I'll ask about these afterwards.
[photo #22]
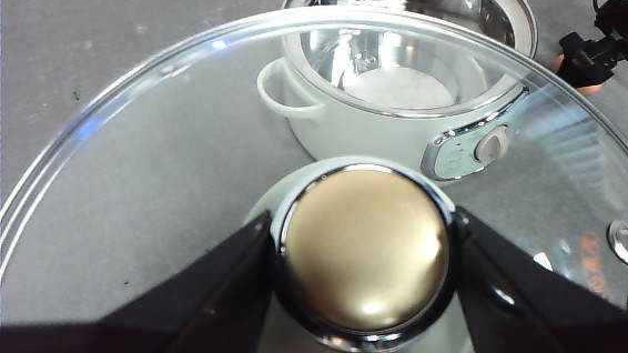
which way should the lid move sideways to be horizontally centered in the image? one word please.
right
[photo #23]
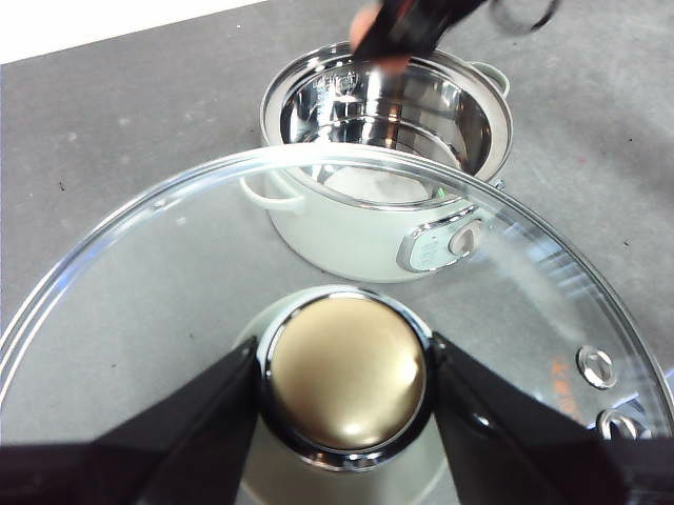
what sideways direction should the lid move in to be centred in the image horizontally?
right
